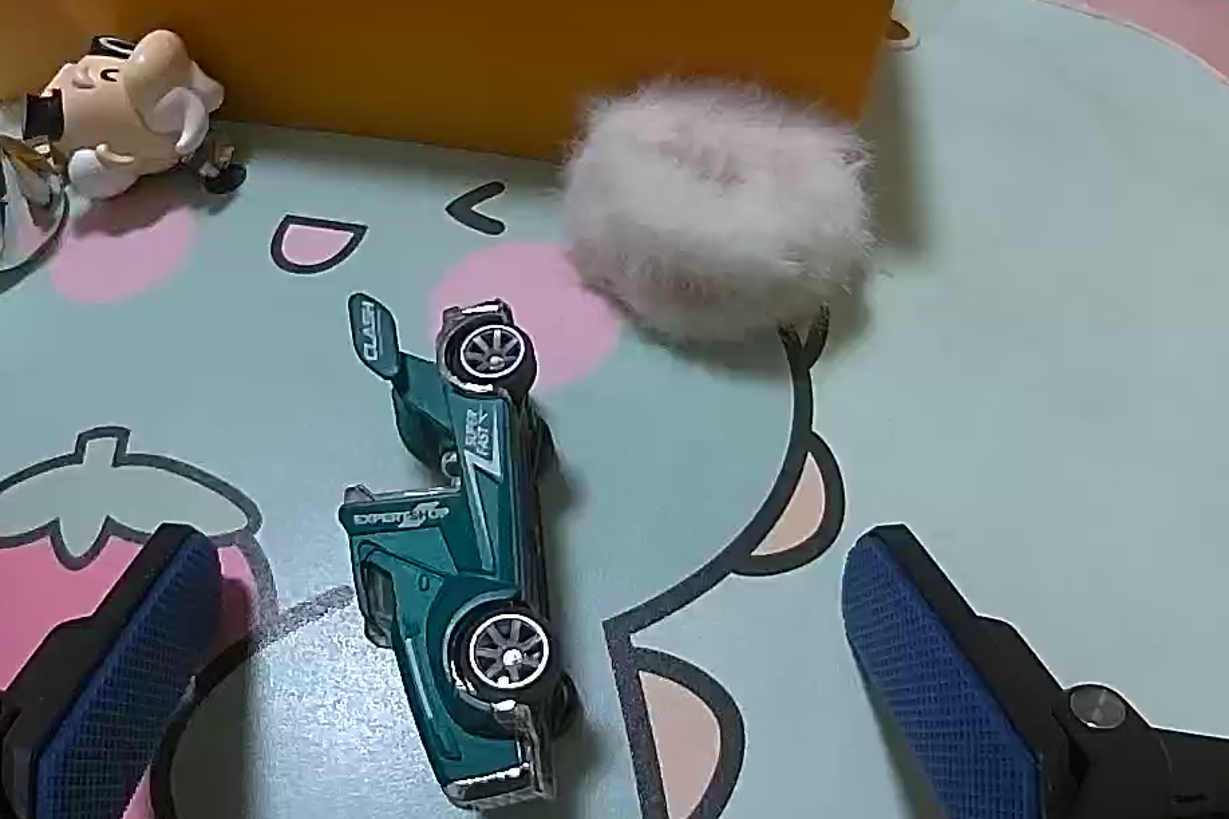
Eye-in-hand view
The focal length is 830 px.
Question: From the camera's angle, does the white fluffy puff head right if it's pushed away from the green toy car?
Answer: yes

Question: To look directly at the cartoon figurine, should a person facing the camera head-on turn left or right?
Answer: right

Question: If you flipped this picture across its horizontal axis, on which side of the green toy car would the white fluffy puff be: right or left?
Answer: right

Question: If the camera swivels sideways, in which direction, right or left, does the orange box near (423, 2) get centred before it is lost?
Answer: left

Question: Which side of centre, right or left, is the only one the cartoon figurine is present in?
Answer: left

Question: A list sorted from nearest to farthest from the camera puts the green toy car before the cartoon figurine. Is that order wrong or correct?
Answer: correct

